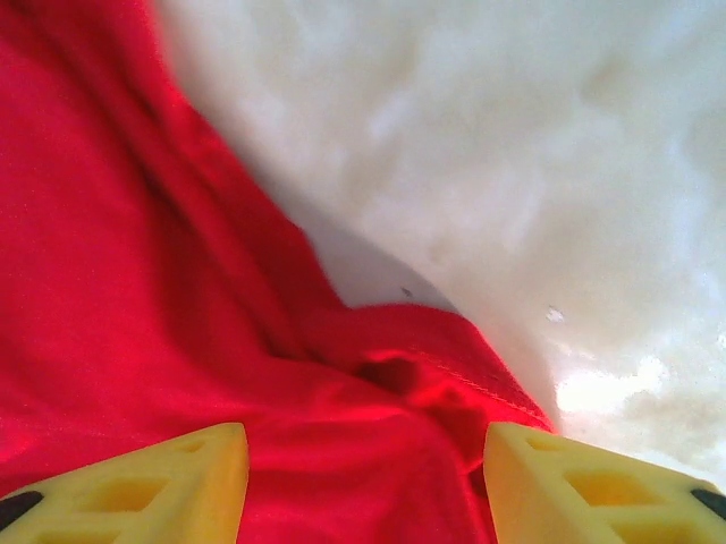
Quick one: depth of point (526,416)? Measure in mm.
126 mm
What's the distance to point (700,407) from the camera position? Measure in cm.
11.2 cm
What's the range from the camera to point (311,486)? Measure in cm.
15.6 cm
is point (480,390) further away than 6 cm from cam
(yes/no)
yes
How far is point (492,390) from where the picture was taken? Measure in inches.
5.0 in
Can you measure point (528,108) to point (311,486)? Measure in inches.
5.4 in
